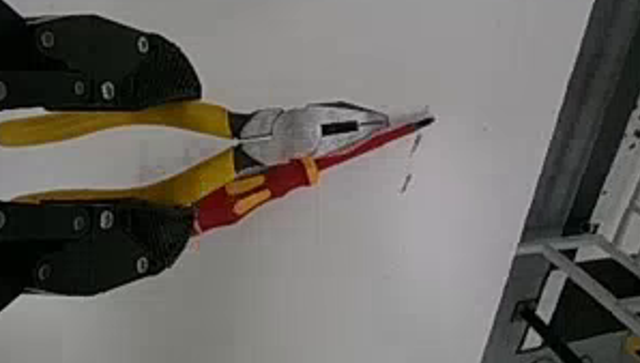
Distance between the point at x=443, y=202 and the point at x=587, y=318 please
1: 618 mm
2: 348 mm
3: 1958 mm
4: 1100 mm
=> 3: 1958 mm
Work out how far the point at x=559, y=299 is from the point at x=117, y=344.
1: 537 mm
2: 1872 mm
3: 1002 mm
4: 288 mm
=> 2: 1872 mm
Please tell me whether the point at x=443, y=202 or the point at x=166, y=114 is farther from the camera.
1: the point at x=443, y=202
2: the point at x=166, y=114
=> 1: the point at x=443, y=202
Checking: how far is the point at x=166, y=114 from the point at x=578, y=181?
1: 808 mm
2: 1661 mm
=> 2: 1661 mm
camera to the point at x=587, y=318 distance pls
1: 1086 mm
2: 1957 mm
=> 2: 1957 mm
Compare the point at x=117, y=344 with the point at x=578, y=181: which one is closer to the camera?
1: the point at x=117, y=344
2: the point at x=578, y=181
=> 1: the point at x=117, y=344
Okay, the point at x=525, y=196 versus the point at x=559, y=299: which one's closer to the camera?
1: the point at x=525, y=196
2: the point at x=559, y=299
=> 1: the point at x=525, y=196
